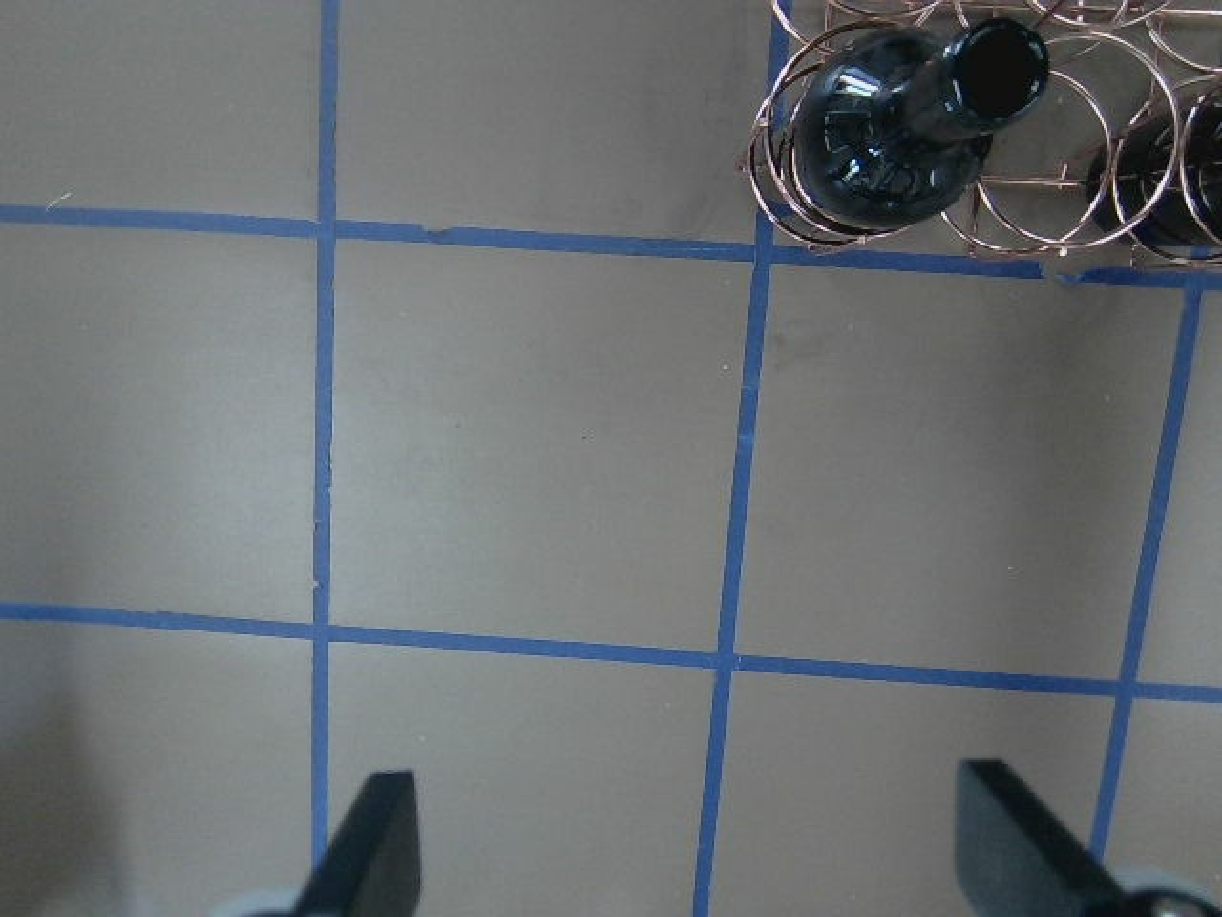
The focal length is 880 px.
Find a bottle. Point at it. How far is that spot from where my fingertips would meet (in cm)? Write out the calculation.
Where the fingertips would meet: pixel (682, 784), depth: about 16.0 cm
Bottle: pixel (898, 115), depth: about 28.1 cm
Forward = object depth - fingertip depth = 28.1 - 16.0 = 12.1 cm
Right of the fingertips: about 7.7 cm
Down from the fingertips: about -16.8 cm
Total distance = sqrt(forward^2 + right^2 + down^2) = sqrt(12.1^2 + 7.7^2 + (-16.8)^2) = 22.1 cm
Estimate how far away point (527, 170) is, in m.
0.487
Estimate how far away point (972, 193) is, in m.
0.479
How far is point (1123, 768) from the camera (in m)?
0.534
